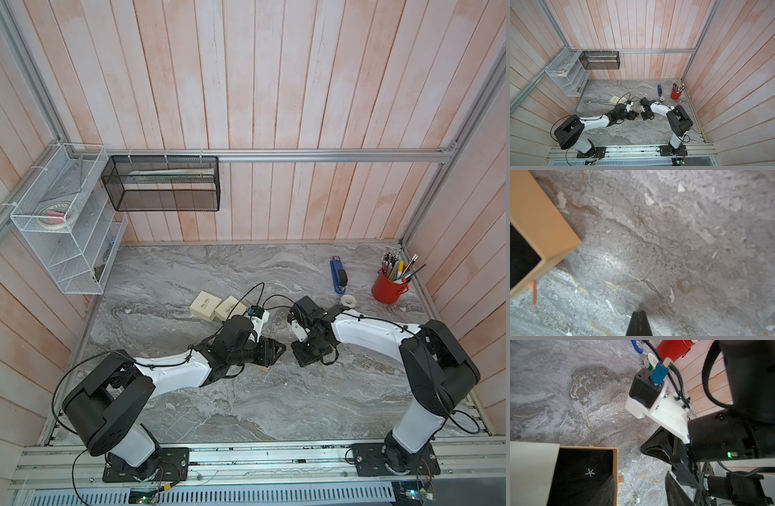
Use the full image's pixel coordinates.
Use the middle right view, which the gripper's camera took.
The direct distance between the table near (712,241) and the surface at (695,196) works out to 2.9 cm.
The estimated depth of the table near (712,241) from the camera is 7.6 cm.
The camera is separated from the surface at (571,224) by 8.2 cm.
